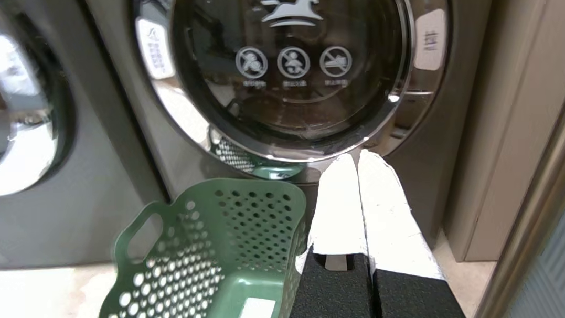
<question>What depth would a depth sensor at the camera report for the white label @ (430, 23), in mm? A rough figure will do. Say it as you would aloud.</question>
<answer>Five hundred fifty-eight millimetres.</answer>
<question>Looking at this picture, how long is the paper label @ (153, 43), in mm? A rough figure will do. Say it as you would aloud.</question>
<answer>Ninety-five millimetres.</answer>
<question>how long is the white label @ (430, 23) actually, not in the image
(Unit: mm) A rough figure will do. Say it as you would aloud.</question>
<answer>Ninety-two millimetres.</answer>
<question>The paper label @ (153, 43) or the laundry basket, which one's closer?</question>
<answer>The paper label.</answer>
